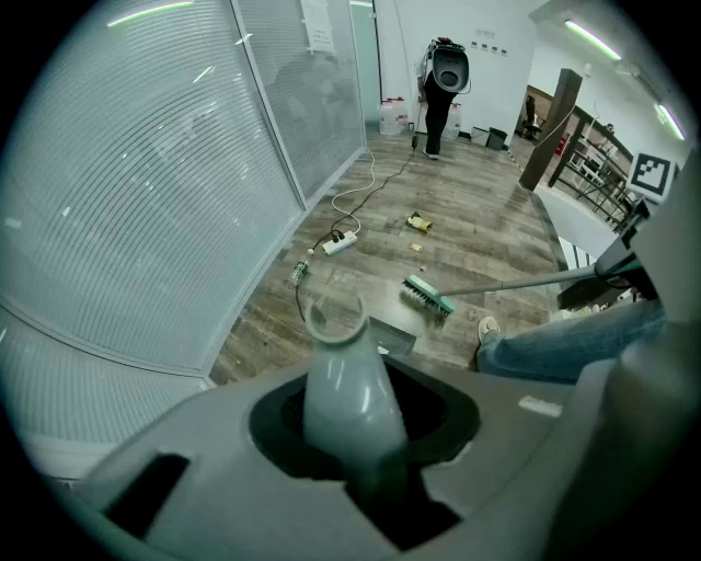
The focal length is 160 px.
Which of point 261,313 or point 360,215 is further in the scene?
point 360,215

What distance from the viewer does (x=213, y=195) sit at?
53.4 cm

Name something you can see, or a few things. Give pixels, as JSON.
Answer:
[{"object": "dustpan handle", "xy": [345, 400]}]

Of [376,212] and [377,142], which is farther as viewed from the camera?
[377,142]

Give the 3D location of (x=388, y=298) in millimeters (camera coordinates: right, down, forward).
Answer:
(160, 96, 764)

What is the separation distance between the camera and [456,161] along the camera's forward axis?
53.78 inches

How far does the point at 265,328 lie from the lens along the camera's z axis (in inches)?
30.13

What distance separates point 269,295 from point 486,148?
10.337ft

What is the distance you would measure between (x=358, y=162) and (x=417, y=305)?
5.037 feet

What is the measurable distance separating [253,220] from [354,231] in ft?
1.93

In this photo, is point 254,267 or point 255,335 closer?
point 255,335

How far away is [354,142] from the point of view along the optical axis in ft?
4.64

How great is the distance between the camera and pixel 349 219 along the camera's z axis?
3.480 ft

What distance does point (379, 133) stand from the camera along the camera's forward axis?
6.431ft

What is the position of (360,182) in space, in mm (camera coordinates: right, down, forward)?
(54, -816, 1283)

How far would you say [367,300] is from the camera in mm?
773

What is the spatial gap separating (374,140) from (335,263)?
2.00 metres

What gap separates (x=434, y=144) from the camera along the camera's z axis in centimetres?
129.0
